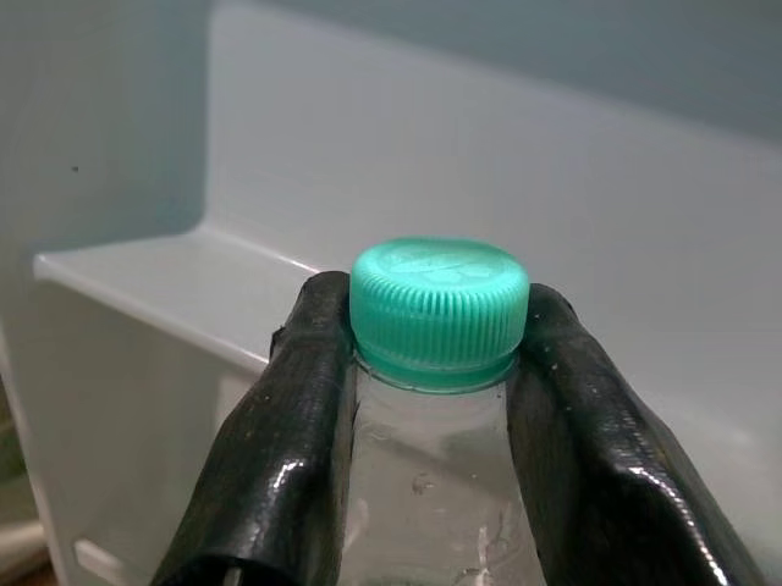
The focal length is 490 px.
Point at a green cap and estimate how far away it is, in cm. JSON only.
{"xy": [438, 304], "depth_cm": 7.1}
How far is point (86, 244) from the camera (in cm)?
21.1
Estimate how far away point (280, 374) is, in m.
0.066
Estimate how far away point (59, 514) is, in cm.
29.5
